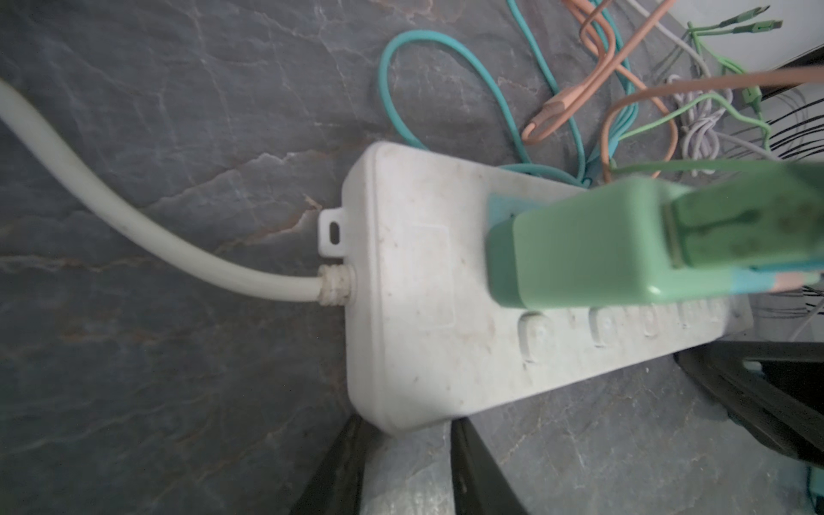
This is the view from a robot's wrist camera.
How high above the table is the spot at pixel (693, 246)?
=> 8.0 cm
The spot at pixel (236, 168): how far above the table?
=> 0.0 cm
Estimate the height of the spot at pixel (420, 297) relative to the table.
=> 3.1 cm
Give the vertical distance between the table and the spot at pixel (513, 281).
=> 4.2 cm
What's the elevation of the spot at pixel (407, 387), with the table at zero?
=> 3.0 cm
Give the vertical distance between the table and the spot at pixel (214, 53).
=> 0.0 cm
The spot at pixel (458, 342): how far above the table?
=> 3.1 cm
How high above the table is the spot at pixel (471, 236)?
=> 3.2 cm
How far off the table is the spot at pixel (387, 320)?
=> 3.1 cm
